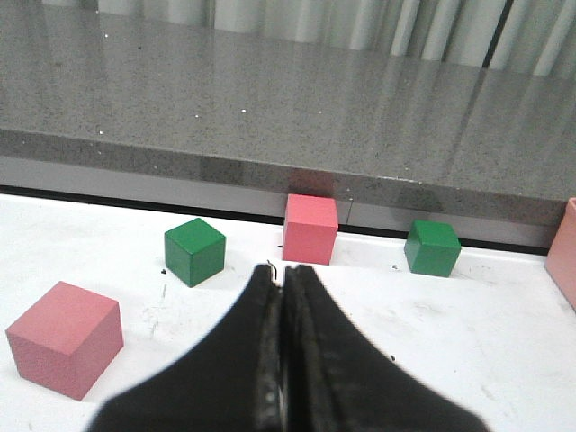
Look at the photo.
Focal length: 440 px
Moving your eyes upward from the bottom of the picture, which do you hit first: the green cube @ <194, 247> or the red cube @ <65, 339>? the red cube
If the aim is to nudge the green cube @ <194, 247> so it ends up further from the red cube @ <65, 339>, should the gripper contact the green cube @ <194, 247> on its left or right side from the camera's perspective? left
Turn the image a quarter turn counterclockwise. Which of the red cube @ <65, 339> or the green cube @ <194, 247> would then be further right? the red cube
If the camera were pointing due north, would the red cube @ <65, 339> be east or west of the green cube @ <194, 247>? west
